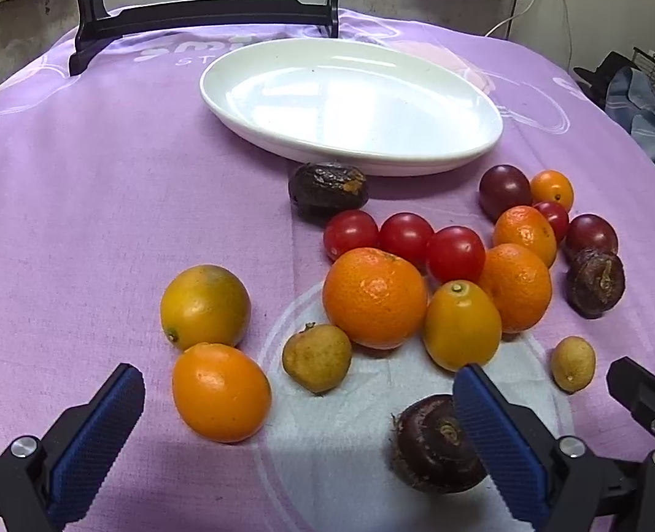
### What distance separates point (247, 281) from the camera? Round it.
about 19 centimetres

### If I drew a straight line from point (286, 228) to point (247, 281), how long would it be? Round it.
about 4 centimetres

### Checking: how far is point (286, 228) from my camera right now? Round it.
about 21 centimetres

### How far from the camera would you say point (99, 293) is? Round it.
about 17 centimetres

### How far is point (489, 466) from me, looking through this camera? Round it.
about 8 centimetres

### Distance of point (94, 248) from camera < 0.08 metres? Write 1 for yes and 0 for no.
0

